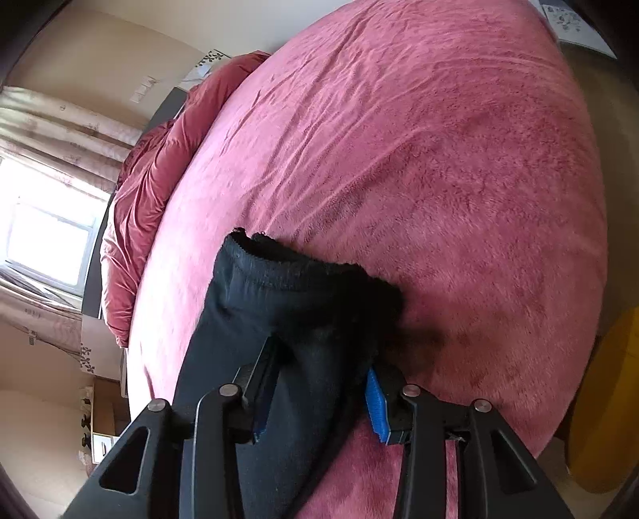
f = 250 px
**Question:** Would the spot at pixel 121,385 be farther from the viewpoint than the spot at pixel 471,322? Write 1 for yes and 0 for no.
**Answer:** 1

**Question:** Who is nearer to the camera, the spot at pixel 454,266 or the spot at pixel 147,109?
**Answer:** the spot at pixel 454,266

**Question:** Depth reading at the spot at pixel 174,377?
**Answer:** 30.2 centimetres

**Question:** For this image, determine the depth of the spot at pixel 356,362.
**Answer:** 10.8 centimetres

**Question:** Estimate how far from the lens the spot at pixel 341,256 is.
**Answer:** 15.3 centimetres

